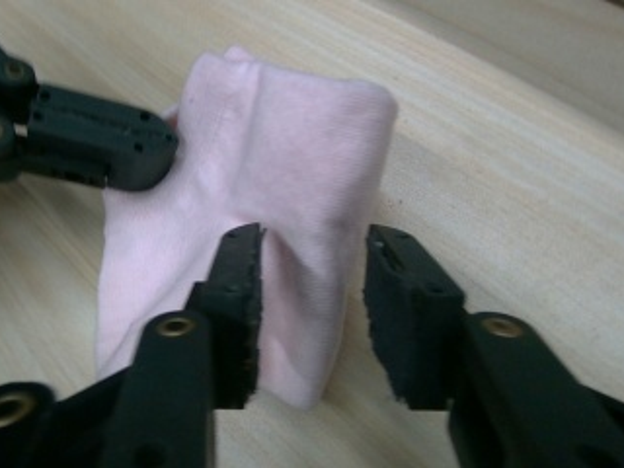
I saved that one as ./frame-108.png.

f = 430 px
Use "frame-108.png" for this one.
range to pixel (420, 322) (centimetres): 7.3
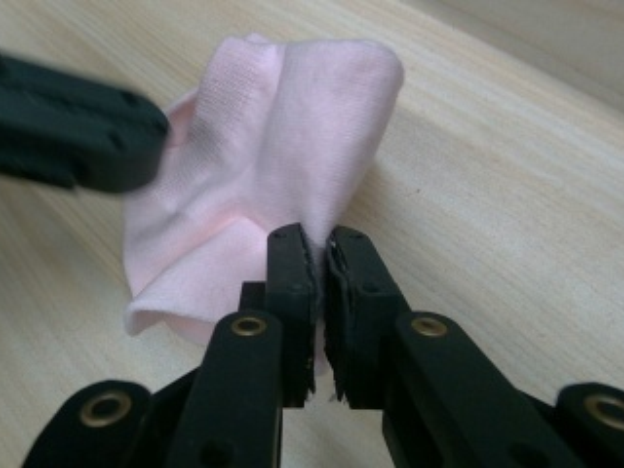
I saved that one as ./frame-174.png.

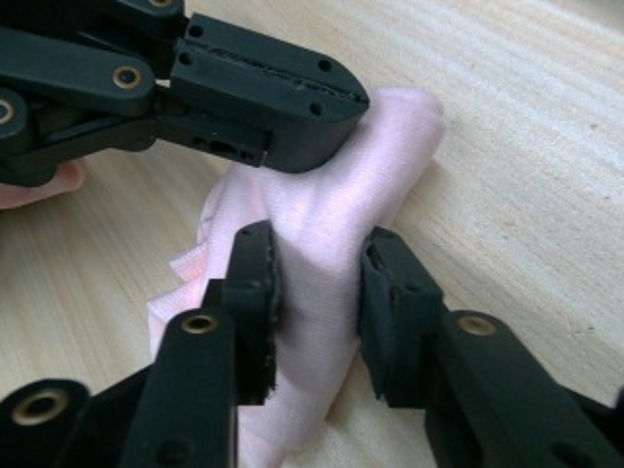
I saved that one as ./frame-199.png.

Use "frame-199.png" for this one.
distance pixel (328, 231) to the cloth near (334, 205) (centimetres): 0.5
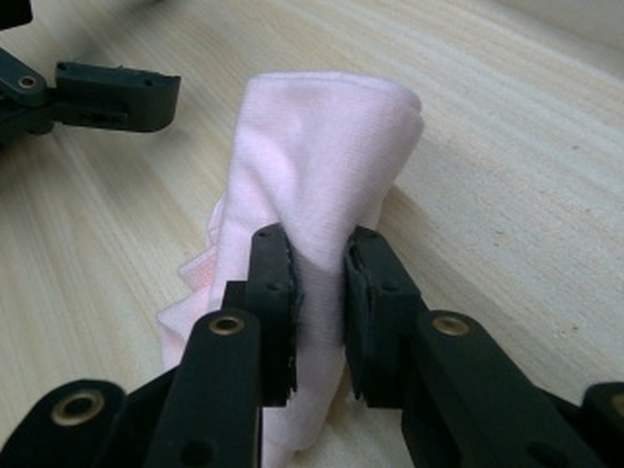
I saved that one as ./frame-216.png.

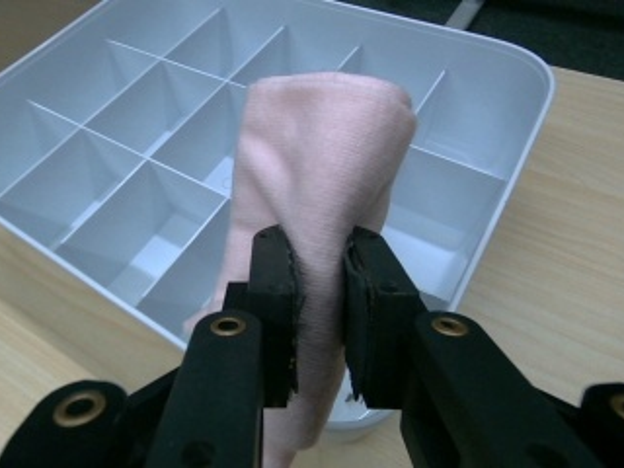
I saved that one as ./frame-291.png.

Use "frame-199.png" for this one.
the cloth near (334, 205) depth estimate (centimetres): 8.6
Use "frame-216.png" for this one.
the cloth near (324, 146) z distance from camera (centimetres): 8.6
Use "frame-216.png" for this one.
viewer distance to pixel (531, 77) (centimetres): 12.5
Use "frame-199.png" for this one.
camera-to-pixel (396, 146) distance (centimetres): 8.6
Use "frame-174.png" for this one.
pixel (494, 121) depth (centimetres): 14.6
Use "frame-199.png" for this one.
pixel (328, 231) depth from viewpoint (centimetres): 8.6
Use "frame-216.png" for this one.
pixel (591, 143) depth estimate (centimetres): 11.4
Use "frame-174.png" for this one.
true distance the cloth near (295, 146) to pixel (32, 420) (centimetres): 13.1
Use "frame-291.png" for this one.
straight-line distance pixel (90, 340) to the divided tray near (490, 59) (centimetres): 28.9
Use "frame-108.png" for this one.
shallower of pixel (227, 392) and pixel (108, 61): pixel (227, 392)
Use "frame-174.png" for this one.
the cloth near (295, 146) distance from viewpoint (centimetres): 9.3
